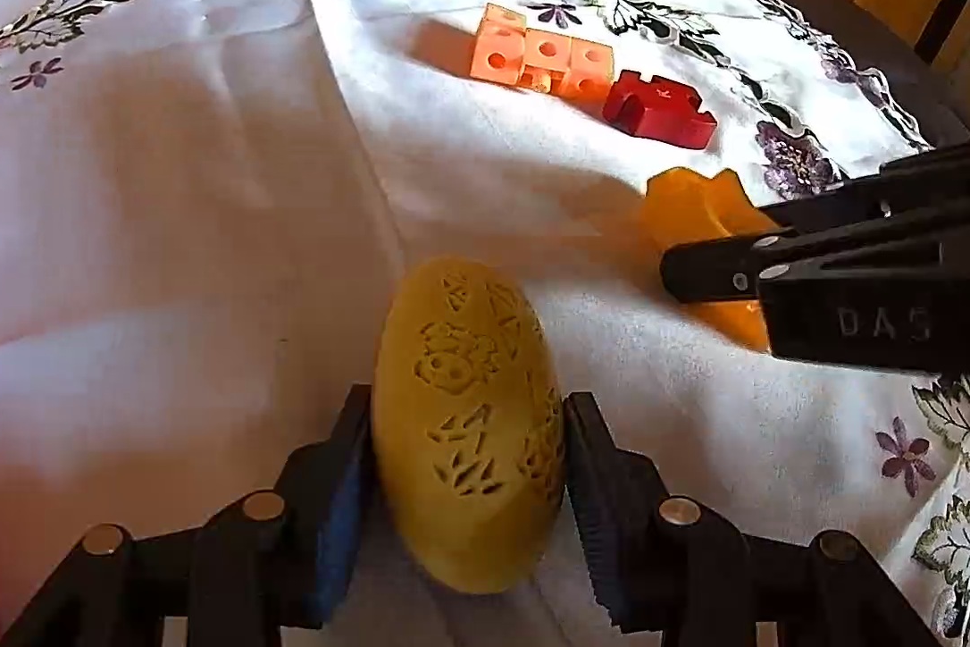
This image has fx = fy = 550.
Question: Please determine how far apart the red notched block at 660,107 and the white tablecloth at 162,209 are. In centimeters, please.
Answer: 19.0 cm

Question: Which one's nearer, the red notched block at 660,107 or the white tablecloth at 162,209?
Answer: the white tablecloth

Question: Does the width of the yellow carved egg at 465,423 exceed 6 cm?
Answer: no

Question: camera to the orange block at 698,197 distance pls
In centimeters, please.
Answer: 16.4 cm

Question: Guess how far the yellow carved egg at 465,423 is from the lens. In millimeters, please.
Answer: 92 mm

